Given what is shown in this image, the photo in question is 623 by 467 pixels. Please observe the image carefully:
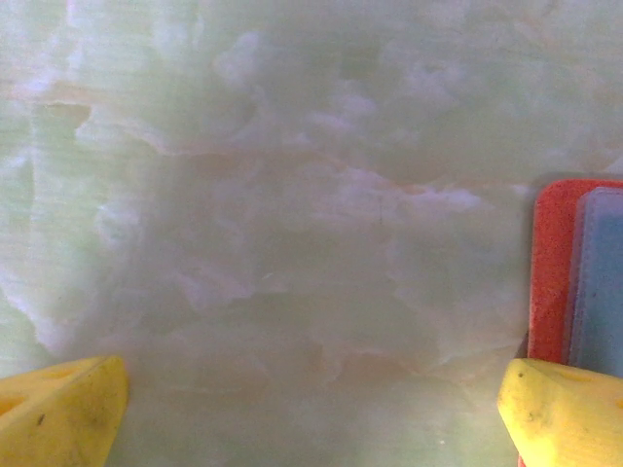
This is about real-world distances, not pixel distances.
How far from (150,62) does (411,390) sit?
10.7 cm

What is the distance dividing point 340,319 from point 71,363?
6.2 cm

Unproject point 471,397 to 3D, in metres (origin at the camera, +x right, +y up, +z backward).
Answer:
(0.039, -0.040, -0.093)

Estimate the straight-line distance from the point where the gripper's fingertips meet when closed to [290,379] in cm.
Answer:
0.9

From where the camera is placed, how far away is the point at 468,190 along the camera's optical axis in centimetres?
9.6

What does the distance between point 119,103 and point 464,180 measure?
0.092m

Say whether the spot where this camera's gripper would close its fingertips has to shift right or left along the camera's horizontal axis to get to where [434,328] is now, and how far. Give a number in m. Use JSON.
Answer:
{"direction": "right", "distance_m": 0.029}

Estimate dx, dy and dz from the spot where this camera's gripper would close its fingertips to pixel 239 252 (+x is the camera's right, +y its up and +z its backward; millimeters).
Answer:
(-19, 25, -1)

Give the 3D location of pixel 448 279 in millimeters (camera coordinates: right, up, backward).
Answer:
(34, -12, -94)

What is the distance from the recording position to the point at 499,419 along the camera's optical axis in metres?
0.092

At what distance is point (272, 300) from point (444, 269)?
0.143ft

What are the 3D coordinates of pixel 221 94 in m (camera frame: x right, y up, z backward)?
(-0.023, 0.036, -0.099)

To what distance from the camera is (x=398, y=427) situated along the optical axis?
93mm

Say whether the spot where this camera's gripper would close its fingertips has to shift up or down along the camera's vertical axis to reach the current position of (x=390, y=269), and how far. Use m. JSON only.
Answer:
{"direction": "up", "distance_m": 0.021}

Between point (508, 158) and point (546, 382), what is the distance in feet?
0.174

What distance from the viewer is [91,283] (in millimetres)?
97

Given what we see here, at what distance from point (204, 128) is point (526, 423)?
105mm

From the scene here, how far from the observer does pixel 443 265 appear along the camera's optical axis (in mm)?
95

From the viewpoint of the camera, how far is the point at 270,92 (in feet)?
0.324

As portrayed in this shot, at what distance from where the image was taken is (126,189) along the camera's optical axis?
9.8 centimetres

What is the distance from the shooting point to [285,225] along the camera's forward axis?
0.317ft

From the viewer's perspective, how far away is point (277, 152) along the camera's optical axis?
9.8cm
